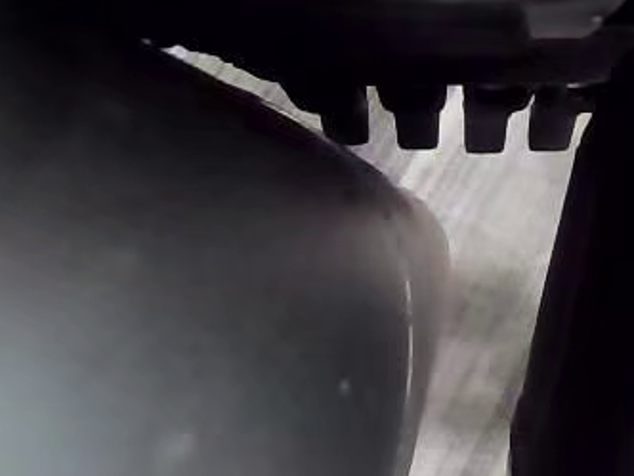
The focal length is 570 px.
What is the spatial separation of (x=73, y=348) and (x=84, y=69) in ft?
0.116

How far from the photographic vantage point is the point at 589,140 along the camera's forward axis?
0.057 metres

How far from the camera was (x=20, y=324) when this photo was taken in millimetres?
70

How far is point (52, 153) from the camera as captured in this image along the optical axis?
7.6cm

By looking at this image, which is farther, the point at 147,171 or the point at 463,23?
the point at 147,171

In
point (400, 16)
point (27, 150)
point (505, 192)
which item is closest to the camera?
point (400, 16)

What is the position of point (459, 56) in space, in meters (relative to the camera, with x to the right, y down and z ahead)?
(0.017, -0.022, 0.065)

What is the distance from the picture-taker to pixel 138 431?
76 millimetres

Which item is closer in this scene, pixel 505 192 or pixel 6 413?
pixel 6 413

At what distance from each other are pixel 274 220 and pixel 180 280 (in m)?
0.018

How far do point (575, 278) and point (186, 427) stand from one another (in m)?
0.052

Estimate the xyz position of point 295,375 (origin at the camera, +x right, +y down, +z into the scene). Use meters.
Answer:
(-0.003, 0.021, 0.093)

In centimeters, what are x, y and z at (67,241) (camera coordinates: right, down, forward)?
(-2.8, 0.0, 7.5)

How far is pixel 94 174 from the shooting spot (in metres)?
0.078

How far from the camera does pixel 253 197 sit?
0.093m

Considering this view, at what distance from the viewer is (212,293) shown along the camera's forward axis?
0.277 ft

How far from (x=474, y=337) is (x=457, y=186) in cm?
16.7

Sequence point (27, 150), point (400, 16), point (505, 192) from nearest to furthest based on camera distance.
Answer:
point (400, 16), point (27, 150), point (505, 192)

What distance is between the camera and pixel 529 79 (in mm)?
77

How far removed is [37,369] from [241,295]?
0.085ft

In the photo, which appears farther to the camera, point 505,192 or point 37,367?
point 505,192

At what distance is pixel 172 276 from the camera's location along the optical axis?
0.081 meters

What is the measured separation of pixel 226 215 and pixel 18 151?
26mm
